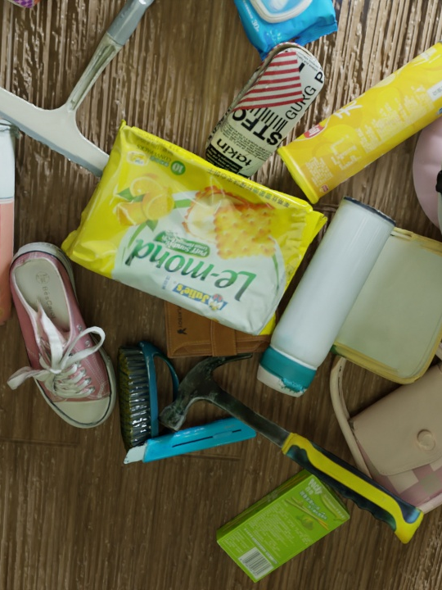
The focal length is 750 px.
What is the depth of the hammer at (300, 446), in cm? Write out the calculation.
Edges: (176, 394), (422, 513)
Physical size across the line of sight ≈ 32.0 cm
Apparent size = sqrt((422 - 176)^2 + (513 - 394)^2) = 273 px
Depth = focal length * physical size / apparent size = 750 * 32.0 / 273 = 87.9 cm
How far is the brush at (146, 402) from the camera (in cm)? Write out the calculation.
Edges: (140, 341), (144, 443)
Physical size across the line of sight ≈ 12.1 cm
Apparent size = sqrt((144 - 140)^2 + (443 - 341)^2) = 102 px
Depth = focal length * physical size / apparent size = 750 * 12.1 / 102 = 89.0 cm
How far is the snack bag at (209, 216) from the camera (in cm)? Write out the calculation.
Edges: (95, 189), (293, 276)
Physical size across the line of sight ≈ 23.1 cm
Apparent size = sqrt((293 - 95)^2 + (276 - 189)^2) = 216 px
Depth = focal length * physical size / apparent size = 750 * 23.1 / 216 = 80.2 cm
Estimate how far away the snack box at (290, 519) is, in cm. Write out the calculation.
Edges: (232, 560), (331, 490)
Physical size across the line of sight ≈ 15.7 cm
Apparent size = sqrt((331 - 232)^2 + (560 - 490)^2) = 121 px
Depth = focal length * physical size / apparent size = 750 * 15.7 / 121 = 97.3 cm
